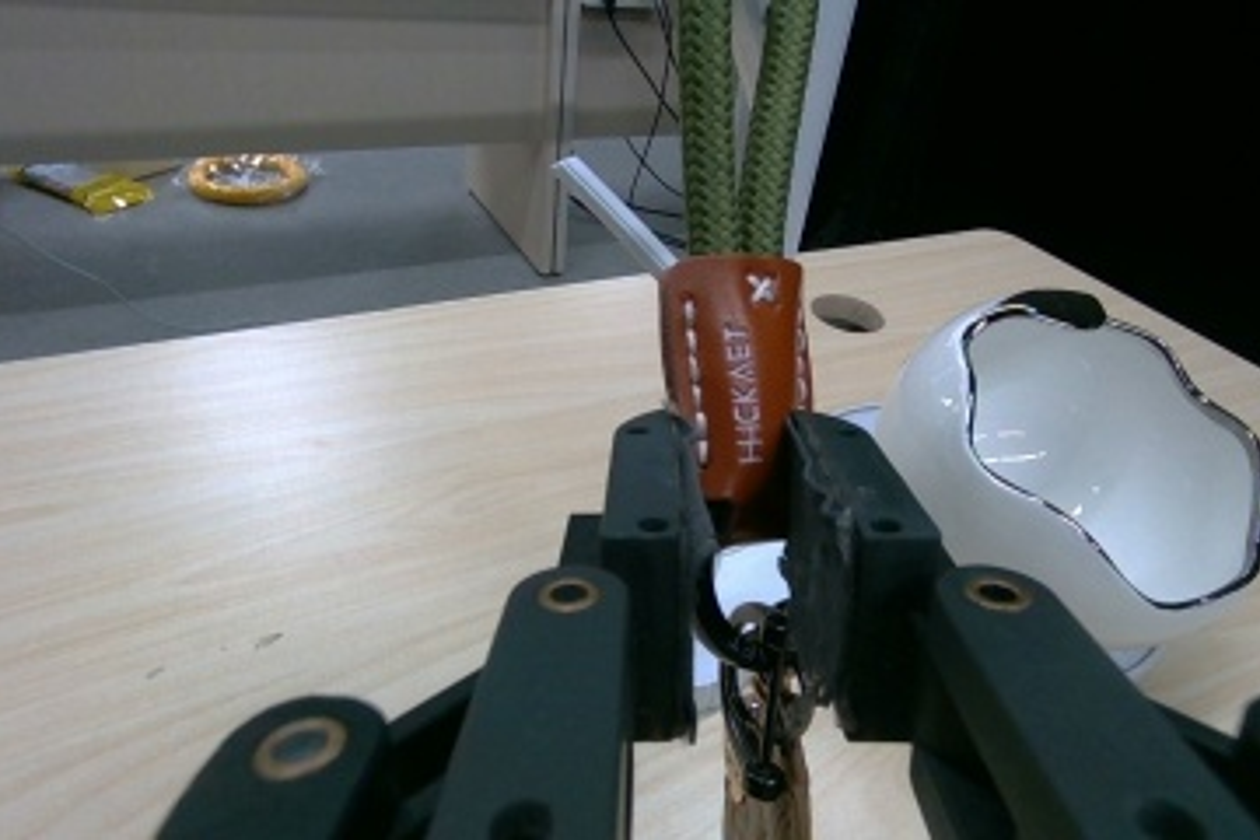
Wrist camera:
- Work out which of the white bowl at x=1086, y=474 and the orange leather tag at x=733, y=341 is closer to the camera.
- The orange leather tag.
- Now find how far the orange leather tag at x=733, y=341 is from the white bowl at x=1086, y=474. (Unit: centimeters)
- Around 27.7 cm.
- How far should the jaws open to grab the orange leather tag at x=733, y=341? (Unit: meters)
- Around 0.022 m.
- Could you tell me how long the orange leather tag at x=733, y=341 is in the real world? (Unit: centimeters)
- Around 4.1 cm.
